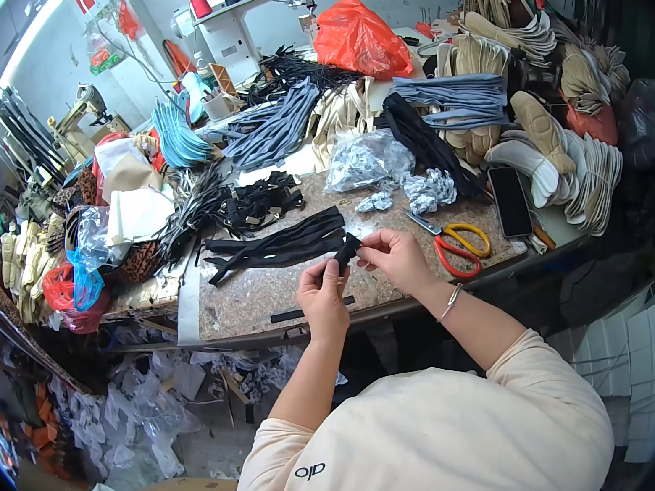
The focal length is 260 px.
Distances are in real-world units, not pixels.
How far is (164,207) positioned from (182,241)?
15.2 cm

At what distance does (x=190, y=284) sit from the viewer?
54.1 centimetres

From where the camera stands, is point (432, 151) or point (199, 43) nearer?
point (432, 151)

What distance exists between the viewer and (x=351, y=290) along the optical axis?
456 mm

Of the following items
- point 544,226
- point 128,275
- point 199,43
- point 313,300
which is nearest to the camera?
point 313,300

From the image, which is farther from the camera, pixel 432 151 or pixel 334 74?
pixel 334 74

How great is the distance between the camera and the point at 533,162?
1.342 feet

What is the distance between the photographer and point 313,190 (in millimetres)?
579

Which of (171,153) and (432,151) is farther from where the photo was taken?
(171,153)

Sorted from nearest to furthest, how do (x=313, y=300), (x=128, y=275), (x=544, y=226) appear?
1. (x=313, y=300)
2. (x=544, y=226)
3. (x=128, y=275)

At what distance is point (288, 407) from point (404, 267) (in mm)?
265

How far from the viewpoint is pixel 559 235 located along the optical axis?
15.44 inches

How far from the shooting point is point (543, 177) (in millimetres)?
395

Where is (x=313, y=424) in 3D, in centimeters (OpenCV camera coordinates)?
(-1.9, 26.4, 31.3)

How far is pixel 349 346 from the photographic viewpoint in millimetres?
607

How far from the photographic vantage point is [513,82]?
39.0 centimetres

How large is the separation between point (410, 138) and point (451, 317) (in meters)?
0.41

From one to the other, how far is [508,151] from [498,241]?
19.6cm

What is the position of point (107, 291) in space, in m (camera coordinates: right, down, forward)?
(-0.664, 0.148, 0.563)

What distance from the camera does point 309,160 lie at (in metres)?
0.64

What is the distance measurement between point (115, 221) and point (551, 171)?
1034 millimetres

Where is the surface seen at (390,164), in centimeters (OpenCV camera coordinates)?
(14.6, -18.4, 56.1)

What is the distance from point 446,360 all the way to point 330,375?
27.9 cm
